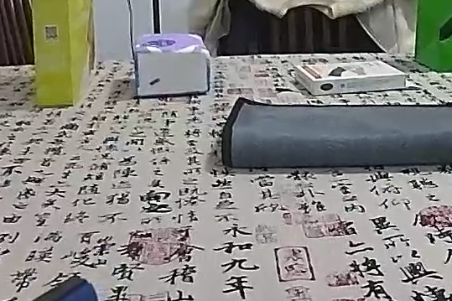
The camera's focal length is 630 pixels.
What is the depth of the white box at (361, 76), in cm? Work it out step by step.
Physical size: about 14.8 cm
Edge pixels: (294, 78), (405, 75)
Size in the image = sqrt((405 - 294)^2 + (78 - 75)^2) = 111 px
Distance = focal length * physical size / size in the image = 630 * 14.8 / 111 = 84.0 cm
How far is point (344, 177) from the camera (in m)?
0.536
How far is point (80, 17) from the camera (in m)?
0.790
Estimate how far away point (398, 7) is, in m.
1.761
